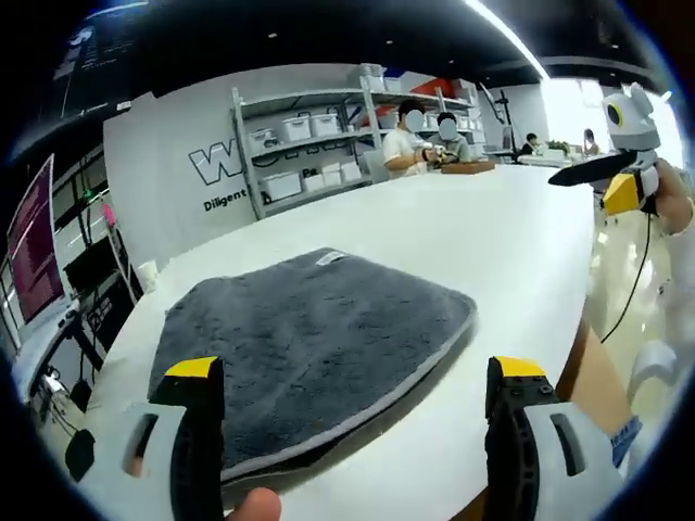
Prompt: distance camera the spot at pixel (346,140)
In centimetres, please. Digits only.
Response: 294.3

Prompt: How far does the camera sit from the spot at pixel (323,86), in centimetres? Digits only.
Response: 254.2

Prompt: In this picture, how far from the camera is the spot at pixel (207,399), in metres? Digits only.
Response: 0.063

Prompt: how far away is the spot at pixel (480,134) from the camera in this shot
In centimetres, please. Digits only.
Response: 362.1

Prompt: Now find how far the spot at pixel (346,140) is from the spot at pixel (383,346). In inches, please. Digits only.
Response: 128.9

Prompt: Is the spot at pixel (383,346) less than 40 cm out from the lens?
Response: yes

